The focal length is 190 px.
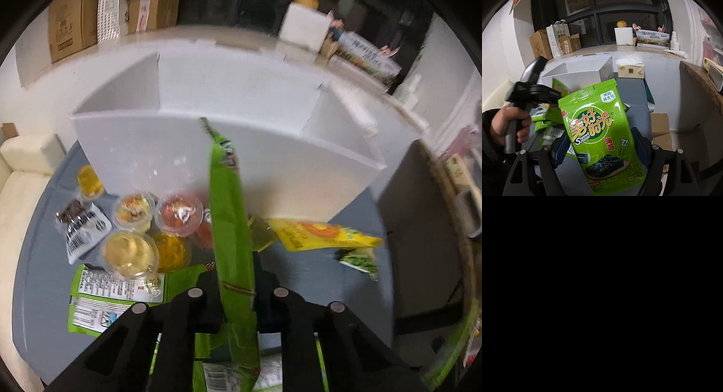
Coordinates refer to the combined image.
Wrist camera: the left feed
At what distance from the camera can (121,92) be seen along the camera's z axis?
0.522 ft

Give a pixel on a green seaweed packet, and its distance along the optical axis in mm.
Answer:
(231, 229), 75 mm

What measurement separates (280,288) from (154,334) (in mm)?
64

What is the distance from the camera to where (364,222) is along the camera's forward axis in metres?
0.241

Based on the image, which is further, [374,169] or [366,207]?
[366,207]

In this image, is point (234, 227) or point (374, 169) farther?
point (374, 169)

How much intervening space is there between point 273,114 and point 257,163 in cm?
20.6

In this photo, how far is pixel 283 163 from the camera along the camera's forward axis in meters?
0.134

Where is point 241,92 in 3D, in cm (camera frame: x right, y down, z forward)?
(0.6, -19.1, 26.1)

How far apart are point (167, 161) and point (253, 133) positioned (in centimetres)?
7.5

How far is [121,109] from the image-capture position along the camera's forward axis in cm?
17.6

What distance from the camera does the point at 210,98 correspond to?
27.4cm

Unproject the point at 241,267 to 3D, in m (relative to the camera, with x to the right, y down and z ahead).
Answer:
(0.002, 0.024, 0.074)

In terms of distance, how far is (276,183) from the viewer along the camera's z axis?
6.17 inches

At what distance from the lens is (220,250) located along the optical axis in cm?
7.5

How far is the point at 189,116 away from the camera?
106 mm

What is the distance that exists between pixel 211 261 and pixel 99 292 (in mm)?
113

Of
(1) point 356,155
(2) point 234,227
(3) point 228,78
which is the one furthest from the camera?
(3) point 228,78
